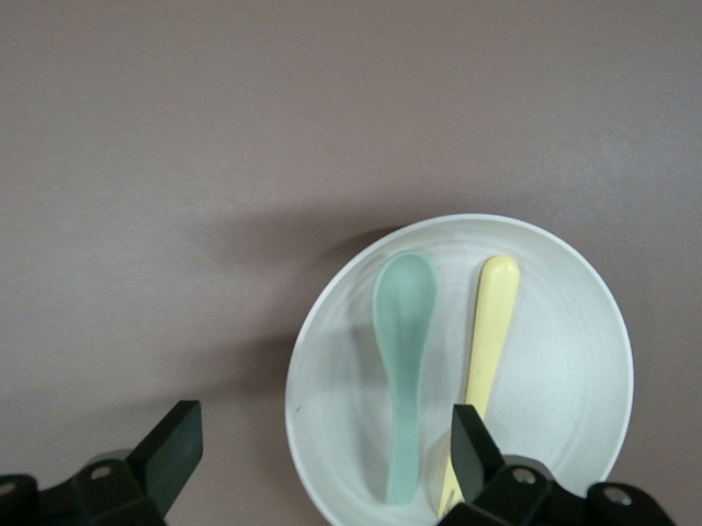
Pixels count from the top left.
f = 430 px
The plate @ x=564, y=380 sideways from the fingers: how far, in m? 0.14 m to the right or so.
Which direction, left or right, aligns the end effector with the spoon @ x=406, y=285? From what I can see, right.
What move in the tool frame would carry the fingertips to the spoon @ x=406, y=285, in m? Shift 0.04 m to the right, 0.05 m up and 0.07 m forward.
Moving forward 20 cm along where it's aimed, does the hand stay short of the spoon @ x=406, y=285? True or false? false
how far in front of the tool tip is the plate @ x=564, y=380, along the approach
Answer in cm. It's 10 cm.
